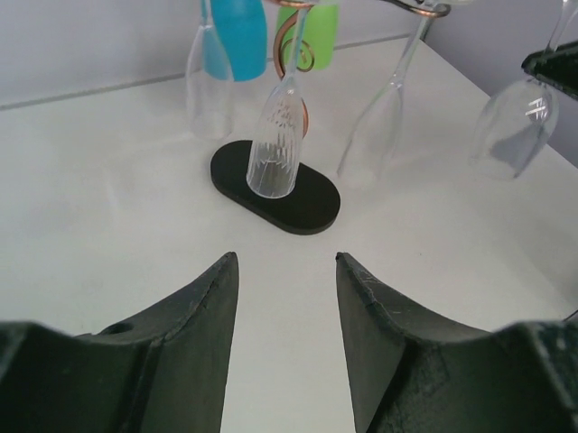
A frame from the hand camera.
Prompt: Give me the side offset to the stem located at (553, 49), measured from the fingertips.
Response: Right by 238 mm.

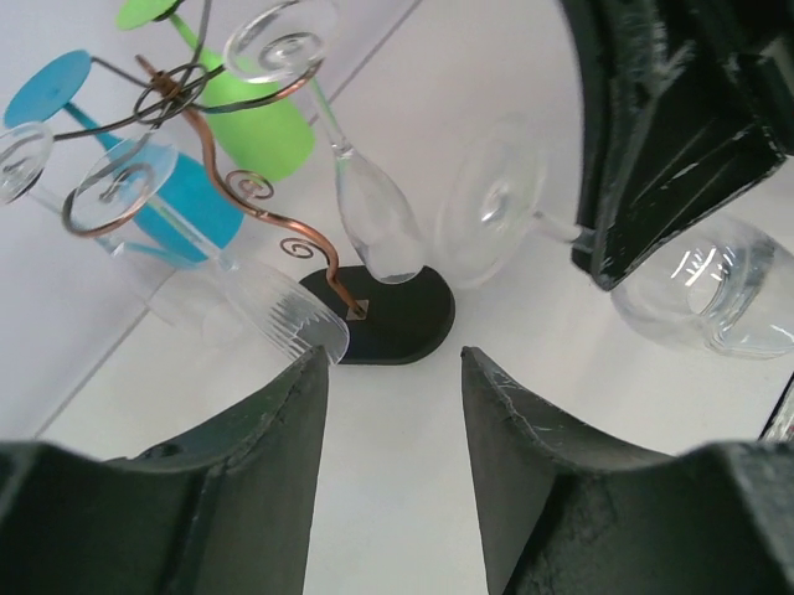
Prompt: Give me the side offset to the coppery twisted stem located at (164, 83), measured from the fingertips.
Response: Left by 145 mm.

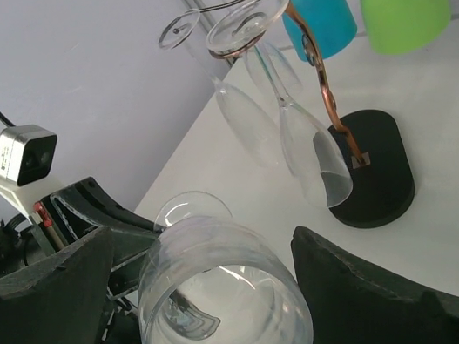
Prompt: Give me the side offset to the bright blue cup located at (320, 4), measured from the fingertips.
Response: Right by 143 mm.

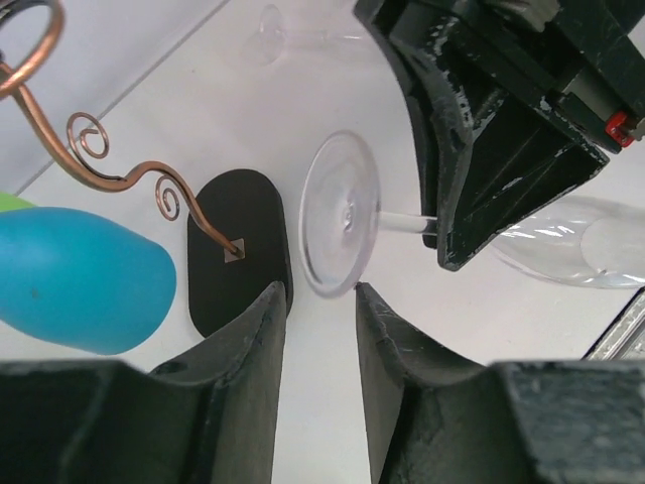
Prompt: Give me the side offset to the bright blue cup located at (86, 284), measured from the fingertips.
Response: Left by 125 mm.

